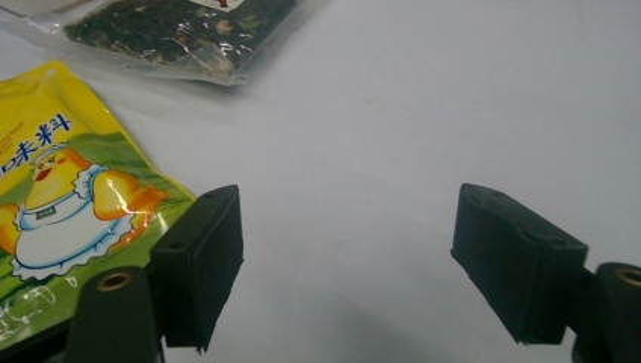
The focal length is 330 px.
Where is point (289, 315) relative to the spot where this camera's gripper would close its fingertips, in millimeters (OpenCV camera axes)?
(-21, 48, 22)

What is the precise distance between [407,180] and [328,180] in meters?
0.042

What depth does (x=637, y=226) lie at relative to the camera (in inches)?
6.16

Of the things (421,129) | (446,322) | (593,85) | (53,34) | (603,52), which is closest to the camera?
(446,322)

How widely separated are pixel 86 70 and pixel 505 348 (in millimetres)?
316

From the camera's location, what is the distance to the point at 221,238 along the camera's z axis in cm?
8.1

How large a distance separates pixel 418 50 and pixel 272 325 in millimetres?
222

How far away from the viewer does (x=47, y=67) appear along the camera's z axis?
224mm

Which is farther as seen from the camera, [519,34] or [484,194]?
[519,34]

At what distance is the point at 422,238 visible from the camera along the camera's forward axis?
155mm

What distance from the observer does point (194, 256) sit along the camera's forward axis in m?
0.066

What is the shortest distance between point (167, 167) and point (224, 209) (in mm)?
120

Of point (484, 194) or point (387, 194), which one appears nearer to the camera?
point (484, 194)

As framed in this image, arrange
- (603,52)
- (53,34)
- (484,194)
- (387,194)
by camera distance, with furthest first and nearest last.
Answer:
1. (53,34)
2. (603,52)
3. (387,194)
4. (484,194)

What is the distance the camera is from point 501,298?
0.258ft

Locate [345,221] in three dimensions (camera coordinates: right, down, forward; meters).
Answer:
(0.012, 0.020, 0.162)

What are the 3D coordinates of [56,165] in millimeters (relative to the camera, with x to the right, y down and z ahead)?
(-126, -8, 156)

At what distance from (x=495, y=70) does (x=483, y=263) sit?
0.201m

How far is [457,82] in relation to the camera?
229 millimetres

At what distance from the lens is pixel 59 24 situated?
29.5cm

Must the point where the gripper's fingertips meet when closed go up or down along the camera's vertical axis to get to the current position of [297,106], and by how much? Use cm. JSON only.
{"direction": "up", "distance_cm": 5.5}

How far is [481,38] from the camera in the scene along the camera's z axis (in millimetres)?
263

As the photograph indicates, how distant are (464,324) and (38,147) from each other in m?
0.219

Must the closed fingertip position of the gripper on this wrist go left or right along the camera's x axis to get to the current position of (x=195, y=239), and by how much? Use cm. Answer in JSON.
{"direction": "left", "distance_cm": 3.5}

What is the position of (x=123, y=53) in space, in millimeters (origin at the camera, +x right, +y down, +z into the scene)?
(-142, -92, 236)

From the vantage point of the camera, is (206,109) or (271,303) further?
(206,109)

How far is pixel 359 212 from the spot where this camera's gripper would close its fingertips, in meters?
0.054
